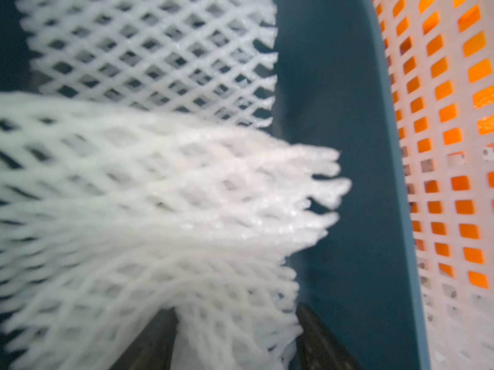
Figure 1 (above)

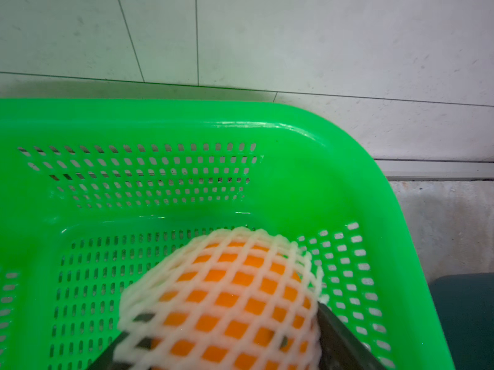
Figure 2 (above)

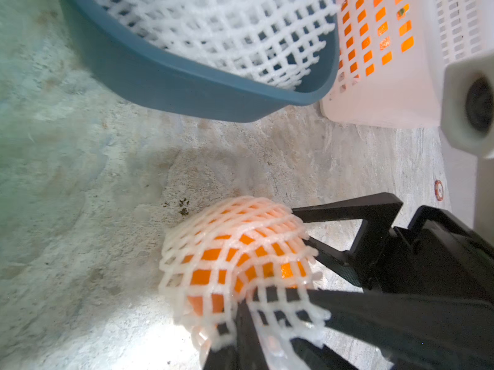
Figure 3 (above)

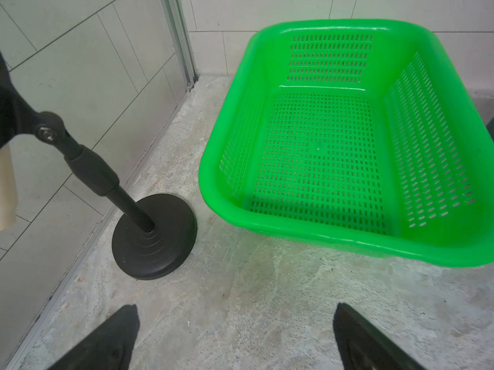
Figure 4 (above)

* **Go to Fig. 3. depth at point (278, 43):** 122 mm
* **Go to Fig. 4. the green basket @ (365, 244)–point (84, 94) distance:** 386 mm
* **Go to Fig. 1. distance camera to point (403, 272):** 82 mm
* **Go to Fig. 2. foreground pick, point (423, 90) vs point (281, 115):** point (281, 115)
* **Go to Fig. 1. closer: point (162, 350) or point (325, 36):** point (162, 350)
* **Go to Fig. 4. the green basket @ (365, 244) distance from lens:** 156 mm
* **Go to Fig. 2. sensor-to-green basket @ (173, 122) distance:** 105 mm
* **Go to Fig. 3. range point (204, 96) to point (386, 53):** 149 mm
